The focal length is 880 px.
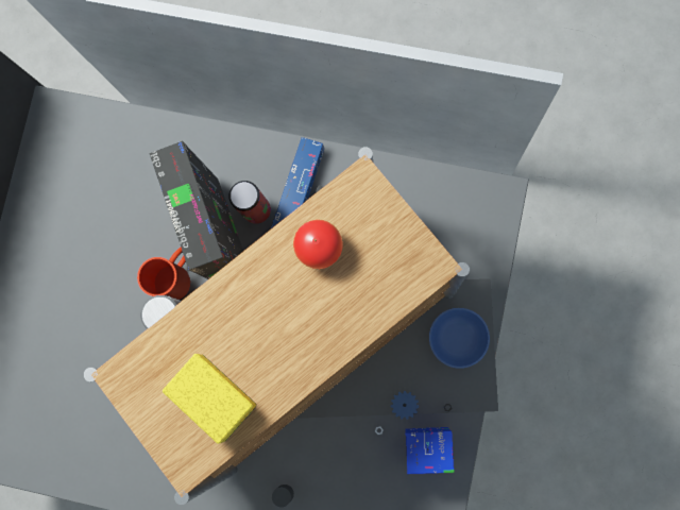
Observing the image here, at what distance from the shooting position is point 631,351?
212.9cm

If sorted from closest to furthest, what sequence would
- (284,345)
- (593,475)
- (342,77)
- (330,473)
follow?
(284,345) < (330,473) < (342,77) < (593,475)

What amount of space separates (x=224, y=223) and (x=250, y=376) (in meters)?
0.362

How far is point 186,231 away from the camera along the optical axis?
134.9 cm

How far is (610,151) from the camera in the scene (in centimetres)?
219.8

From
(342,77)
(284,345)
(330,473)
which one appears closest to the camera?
(284,345)

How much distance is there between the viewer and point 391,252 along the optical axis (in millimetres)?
1230

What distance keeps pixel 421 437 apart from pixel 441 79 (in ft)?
2.066

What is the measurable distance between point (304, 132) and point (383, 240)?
0.980 m

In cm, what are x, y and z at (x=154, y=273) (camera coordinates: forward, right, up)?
(159.8, -33.7, -3.4)

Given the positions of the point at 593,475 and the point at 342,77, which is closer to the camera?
the point at 342,77

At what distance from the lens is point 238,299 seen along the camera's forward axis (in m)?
1.236

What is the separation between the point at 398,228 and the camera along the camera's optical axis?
1.234m

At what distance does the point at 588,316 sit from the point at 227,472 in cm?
106.0

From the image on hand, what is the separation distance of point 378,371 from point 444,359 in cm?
11.9

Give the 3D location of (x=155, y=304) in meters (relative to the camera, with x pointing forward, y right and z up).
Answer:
(1.486, -0.311, -0.083)

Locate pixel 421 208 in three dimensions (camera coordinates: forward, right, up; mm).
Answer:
(1600, 148, 84)

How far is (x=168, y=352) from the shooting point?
1.233 metres

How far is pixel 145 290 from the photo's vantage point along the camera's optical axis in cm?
151.2

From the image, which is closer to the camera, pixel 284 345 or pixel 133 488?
pixel 284 345

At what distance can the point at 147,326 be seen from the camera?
1482 millimetres

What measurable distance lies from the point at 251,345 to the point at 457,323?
18.62 inches
